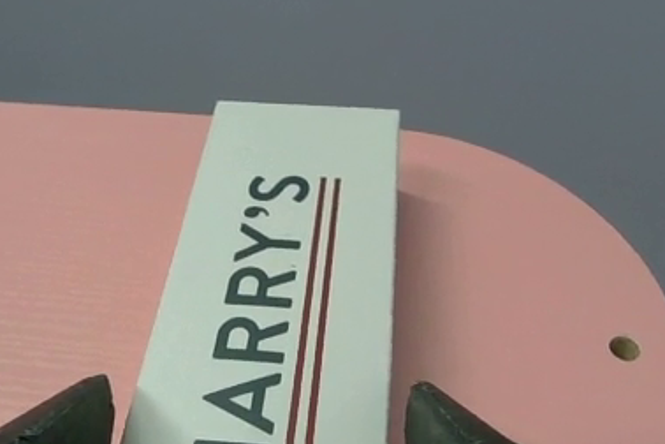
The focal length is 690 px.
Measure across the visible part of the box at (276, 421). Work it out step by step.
Real size ≈ 5.1 cm
Edges: (130, 413), (385, 427)
Apparent size = √((385 − 130)² + (427 − 413)²) = 255 px
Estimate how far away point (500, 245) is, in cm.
21.7
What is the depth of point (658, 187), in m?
0.38
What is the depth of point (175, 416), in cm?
13.9
